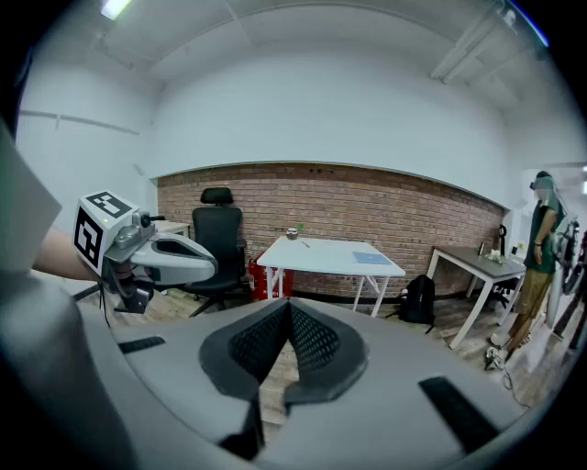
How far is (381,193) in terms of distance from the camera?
118.0cm

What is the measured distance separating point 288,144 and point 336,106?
58.0cm

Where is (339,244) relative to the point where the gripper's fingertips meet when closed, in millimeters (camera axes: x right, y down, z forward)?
(403, 55, 981)

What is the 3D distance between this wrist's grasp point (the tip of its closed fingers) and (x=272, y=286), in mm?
843

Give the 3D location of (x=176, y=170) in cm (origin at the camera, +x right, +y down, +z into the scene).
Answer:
(-143.4, -76.6, 136.6)

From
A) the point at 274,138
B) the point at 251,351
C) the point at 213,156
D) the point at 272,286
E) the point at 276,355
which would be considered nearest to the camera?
the point at 251,351

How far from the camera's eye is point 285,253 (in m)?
0.846

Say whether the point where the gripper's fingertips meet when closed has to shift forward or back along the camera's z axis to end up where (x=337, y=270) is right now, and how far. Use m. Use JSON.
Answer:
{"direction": "forward", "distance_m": 0.550}

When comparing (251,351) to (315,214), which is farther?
(315,214)

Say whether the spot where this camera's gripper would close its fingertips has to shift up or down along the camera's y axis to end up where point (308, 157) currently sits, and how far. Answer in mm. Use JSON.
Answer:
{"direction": "up", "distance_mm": 693}

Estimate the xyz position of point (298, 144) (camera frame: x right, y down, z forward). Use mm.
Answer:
(67, -764, 1107)

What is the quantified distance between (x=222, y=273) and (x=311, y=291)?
3.178 ft

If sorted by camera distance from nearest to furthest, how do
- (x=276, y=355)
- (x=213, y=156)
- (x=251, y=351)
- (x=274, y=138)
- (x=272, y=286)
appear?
(x=251, y=351) < (x=276, y=355) < (x=272, y=286) < (x=274, y=138) < (x=213, y=156)

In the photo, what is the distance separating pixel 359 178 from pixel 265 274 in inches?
52.14

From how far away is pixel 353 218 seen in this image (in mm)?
1269

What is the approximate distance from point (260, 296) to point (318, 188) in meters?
1.281

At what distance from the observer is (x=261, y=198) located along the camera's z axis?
1.390 meters

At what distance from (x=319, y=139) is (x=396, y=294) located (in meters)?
1.858

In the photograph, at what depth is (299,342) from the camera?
8.1 cm

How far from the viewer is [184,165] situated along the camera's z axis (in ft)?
4.379

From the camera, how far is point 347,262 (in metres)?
0.759

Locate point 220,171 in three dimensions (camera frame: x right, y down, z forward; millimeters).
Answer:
(-803, -686, 1415)

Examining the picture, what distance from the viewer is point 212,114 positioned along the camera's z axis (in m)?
1.166

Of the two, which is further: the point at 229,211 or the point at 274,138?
the point at 229,211

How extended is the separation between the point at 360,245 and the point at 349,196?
18.65 inches

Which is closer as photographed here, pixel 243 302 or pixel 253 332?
pixel 253 332

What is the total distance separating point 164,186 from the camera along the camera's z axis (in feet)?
5.284
